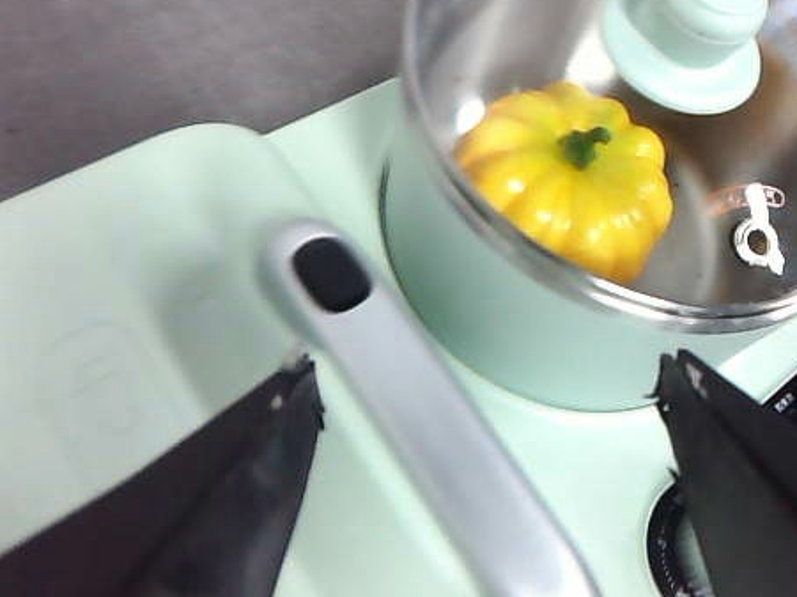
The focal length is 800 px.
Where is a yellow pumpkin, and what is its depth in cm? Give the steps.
Pixel: (569, 178)
Edges: (487, 108), (663, 233)
Span in the image = √((663 − 487)² + (233 − 108)²) = 216 px
Real span ≈ 7.5 cm
Distance = focal length × real span ÷ span in the image = 800 × 7.5 ÷ 216 = 27.8 cm
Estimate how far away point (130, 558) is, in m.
0.073
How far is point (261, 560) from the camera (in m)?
0.099
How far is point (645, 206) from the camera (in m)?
0.272
